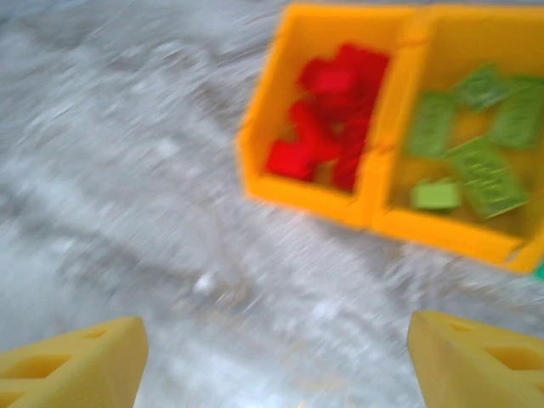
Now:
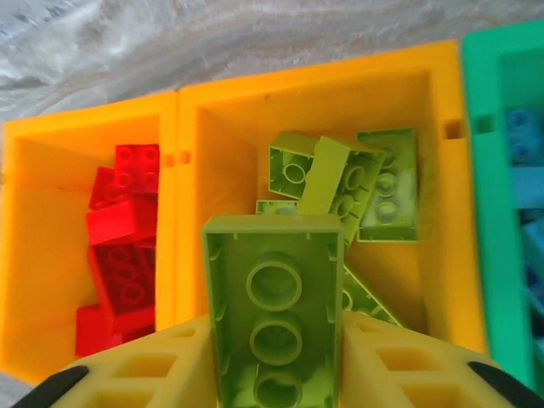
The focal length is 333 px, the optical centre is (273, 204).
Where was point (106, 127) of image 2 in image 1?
[361, 20]
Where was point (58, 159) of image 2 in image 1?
[303, 38]
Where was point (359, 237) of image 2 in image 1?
[496, 139]
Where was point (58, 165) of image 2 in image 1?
[300, 42]
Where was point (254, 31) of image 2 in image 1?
out of view
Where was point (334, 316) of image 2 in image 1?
moved
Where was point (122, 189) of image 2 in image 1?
[344, 67]
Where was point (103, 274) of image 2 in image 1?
[312, 116]
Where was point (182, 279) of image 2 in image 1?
[402, 108]
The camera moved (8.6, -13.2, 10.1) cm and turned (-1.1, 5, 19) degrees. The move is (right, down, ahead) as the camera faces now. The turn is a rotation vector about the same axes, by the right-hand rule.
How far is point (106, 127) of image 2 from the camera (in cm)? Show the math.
Match in image 1: (361, 20)
Lens distortion: small
With the camera's turn undone = (361, 20) rotated by (1.1, -5, -19) degrees = (267, 0)
Shift in x = 267 - 106 = 161 px
Pixels from centre = 267 - 273 = -6 px
Depth = (focal length × move right - pixels from centre × move ahead) / shift = (333 × 8.6 - (-6) × 10.1) / 161 = (2863.8 - (-60.6)) / 161 = 2924.4 / 161 = 18.2 cm
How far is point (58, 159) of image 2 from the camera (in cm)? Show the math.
Match in image 1: (303, 38)
Lens distortion: small
With the camera's turn undone = (303, 38) rotated by (1.1, -5, -19) degrees = (217, 34)
Shift in x = 217 - 58 = 159 px
Pixels from centre = 217 - 273 = -56 px
Depth = (focal length × move right - pixels from centre × move ahead) / shift = (333 × 8.6 - (-56) × 10.1) / 159 = (2863.8 - (-565.6)) / 159 = 3429.4 / 159 = 21.6 cm
